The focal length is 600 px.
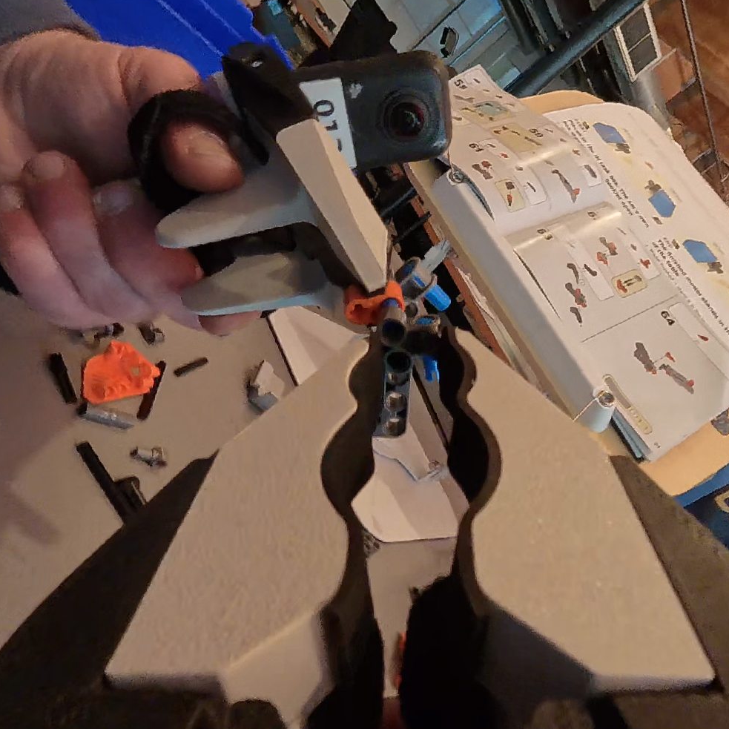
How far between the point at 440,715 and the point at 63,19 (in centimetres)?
32.2

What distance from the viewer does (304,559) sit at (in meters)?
0.076

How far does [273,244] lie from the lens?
0.219 meters

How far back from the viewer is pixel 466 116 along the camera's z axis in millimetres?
487

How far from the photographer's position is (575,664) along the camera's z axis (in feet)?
0.200

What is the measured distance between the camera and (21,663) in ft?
0.216

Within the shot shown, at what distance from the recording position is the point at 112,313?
227 millimetres

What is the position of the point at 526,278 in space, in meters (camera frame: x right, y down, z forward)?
(0.113, -0.057, 0.399)

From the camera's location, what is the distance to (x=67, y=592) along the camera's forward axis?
0.241 feet

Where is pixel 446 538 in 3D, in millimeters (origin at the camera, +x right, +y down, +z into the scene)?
(73, 148, 491)

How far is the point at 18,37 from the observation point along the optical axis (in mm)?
239

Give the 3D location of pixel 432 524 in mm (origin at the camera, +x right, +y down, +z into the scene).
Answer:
(60, 134, 483)

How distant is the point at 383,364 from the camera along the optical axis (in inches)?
5.25
